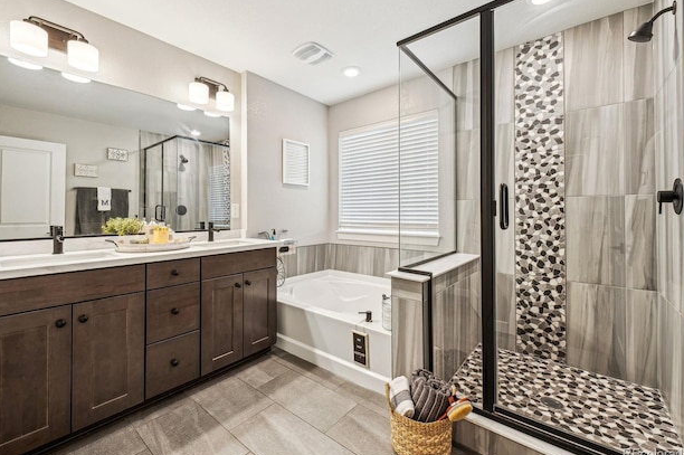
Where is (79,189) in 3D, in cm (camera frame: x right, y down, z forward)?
(-174, -25, 190)

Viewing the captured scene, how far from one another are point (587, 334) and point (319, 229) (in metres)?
2.62

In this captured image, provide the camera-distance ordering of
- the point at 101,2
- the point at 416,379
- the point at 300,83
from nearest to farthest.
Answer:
the point at 416,379, the point at 101,2, the point at 300,83

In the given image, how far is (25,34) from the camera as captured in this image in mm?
1632

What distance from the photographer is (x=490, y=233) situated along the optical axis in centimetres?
158

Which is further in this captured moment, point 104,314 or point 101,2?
point 101,2

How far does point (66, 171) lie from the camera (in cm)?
184

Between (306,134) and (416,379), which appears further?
(306,134)

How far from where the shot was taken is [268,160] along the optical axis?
3031 mm

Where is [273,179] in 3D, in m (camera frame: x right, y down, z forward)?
(-0.74, -0.51, 3.09)

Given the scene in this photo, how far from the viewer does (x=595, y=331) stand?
1.85 m

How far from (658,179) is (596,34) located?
917mm

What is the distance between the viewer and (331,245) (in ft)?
12.2

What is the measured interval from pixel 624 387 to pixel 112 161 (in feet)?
11.6

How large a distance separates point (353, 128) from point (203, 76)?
1651 mm

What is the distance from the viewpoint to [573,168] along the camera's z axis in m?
1.89

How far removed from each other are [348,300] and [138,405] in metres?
1.98

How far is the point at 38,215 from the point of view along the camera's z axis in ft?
5.72

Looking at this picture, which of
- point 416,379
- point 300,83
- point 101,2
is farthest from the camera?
point 300,83

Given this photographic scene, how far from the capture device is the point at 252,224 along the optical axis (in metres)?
2.90

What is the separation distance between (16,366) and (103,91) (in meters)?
1.75

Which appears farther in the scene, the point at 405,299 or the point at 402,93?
the point at 402,93

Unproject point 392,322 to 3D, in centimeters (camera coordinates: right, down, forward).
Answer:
(31, 58, 180)
